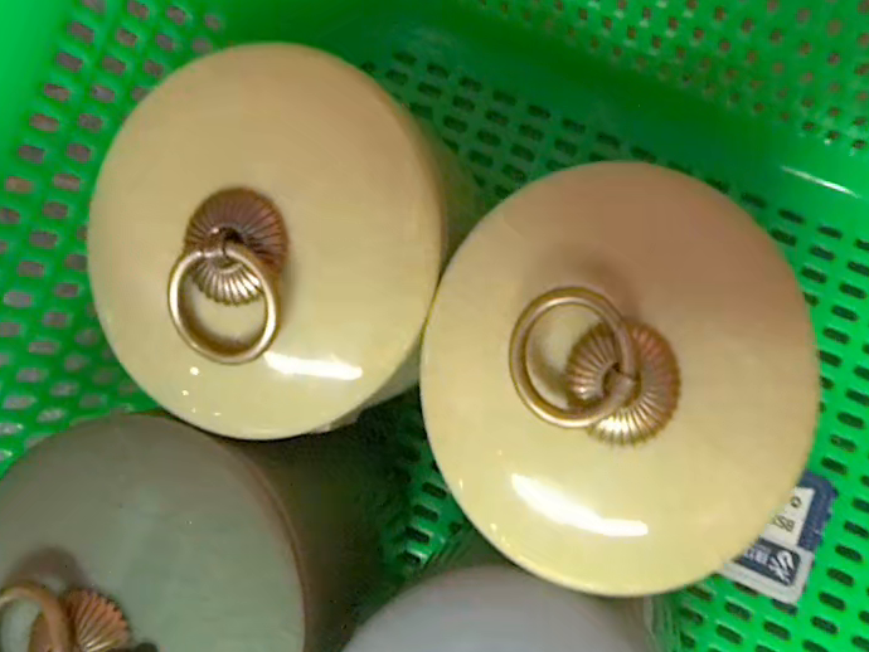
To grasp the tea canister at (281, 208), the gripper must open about 8 cm.
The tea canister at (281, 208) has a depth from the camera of 18 cm.
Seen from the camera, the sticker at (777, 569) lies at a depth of 24 cm.
